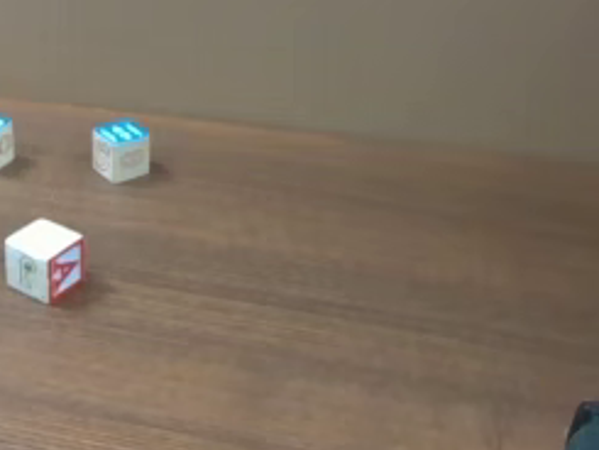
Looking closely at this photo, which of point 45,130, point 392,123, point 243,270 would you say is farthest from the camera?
point 392,123

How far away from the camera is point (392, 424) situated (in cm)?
36.2

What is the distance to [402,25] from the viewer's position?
573 mm

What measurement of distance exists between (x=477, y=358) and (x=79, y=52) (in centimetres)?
37.6

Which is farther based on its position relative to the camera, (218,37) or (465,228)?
(218,37)

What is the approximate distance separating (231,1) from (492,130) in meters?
0.216

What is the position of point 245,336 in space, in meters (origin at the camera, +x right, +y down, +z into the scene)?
(-0.028, 0.054, 0.400)

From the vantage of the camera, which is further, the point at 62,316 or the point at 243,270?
the point at 243,270

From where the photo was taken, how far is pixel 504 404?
1.256 ft

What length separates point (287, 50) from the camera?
0.587m

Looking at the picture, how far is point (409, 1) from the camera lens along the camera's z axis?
56.3 cm

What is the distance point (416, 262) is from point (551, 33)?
0.211 m

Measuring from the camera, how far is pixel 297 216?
0.504 m

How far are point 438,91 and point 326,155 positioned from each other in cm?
9.7

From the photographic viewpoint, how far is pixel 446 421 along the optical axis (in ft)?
1.208

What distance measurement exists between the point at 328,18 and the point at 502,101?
0.140 m

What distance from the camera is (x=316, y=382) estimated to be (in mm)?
378

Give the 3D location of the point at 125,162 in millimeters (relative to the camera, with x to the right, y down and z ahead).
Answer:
(-115, -41, 514)

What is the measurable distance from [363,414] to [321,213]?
0.563 ft

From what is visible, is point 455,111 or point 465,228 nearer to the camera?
point 465,228

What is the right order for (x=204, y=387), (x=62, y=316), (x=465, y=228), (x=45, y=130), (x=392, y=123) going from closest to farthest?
(x=204, y=387) < (x=62, y=316) < (x=465, y=228) < (x=45, y=130) < (x=392, y=123)

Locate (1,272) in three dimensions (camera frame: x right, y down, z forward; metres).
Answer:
(-0.161, 0.026, 0.415)

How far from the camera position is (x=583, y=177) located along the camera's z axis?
1.945ft
